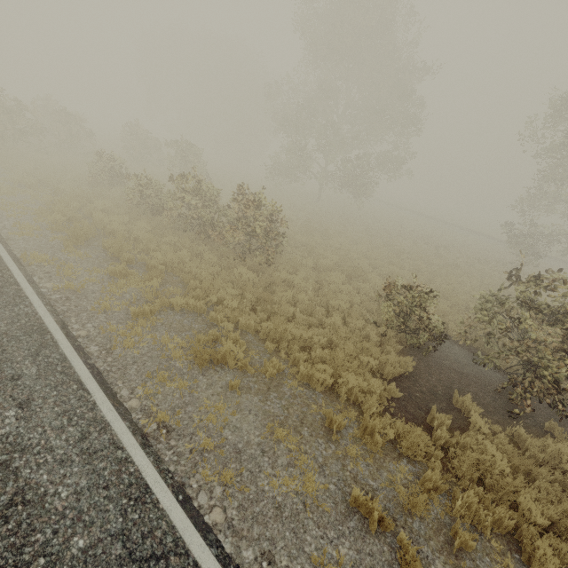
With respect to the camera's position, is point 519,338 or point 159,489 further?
point 519,338

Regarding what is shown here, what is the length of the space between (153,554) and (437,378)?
771 centimetres

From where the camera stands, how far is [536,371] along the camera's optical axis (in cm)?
687

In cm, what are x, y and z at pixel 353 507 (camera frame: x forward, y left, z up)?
(438, -107, -344)

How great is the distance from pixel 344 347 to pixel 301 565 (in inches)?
190

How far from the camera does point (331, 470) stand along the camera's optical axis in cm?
480

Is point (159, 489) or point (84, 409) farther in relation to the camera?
point (84, 409)

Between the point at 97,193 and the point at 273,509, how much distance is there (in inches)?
634

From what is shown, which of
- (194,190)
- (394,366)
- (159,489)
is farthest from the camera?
(194,190)

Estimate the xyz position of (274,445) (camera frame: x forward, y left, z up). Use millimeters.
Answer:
(4957, 163, -2827)

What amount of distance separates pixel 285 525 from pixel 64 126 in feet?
96.7

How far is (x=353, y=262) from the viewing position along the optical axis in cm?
1426

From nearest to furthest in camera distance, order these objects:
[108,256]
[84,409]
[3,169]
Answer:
[84,409] → [108,256] → [3,169]

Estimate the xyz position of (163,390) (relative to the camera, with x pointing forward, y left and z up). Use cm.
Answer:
(542, 229, -204)

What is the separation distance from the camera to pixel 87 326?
645 cm

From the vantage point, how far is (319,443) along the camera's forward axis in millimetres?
5211

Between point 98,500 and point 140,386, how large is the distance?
2.02m

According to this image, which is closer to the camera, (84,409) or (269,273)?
(84,409)

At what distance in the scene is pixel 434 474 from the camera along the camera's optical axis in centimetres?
485
